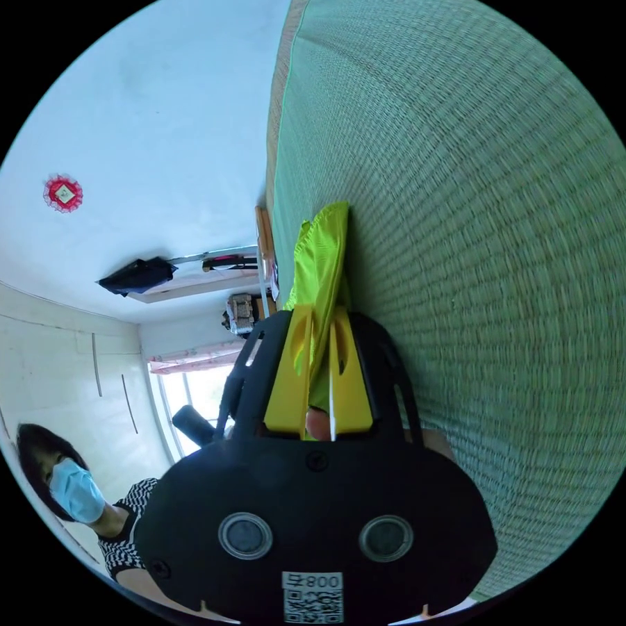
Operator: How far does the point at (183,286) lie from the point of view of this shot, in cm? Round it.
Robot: 318 cm
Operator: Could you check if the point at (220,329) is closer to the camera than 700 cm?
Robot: yes
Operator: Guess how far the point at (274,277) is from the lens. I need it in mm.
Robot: 1531 mm
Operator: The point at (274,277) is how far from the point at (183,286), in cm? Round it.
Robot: 267 cm
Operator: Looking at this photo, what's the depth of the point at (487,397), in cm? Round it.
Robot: 8 cm
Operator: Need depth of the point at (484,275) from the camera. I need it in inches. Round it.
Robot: 3 in
